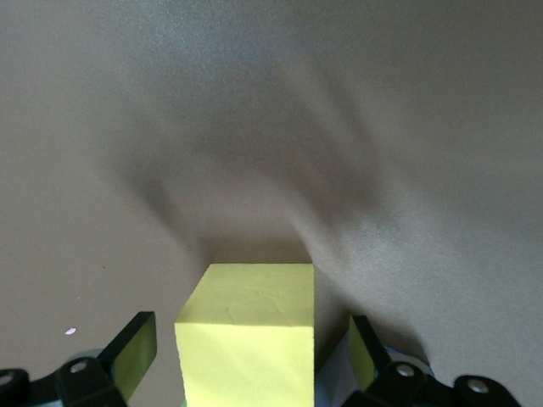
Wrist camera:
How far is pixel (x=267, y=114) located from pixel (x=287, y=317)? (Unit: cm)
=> 10.4cm
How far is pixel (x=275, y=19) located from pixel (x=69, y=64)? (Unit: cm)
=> 11.7cm
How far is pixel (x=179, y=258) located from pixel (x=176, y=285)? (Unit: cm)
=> 2.0cm
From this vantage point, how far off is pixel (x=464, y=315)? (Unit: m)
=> 0.194m
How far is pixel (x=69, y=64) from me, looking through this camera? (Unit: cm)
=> 18.1cm
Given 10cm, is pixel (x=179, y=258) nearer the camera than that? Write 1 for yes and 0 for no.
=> 0
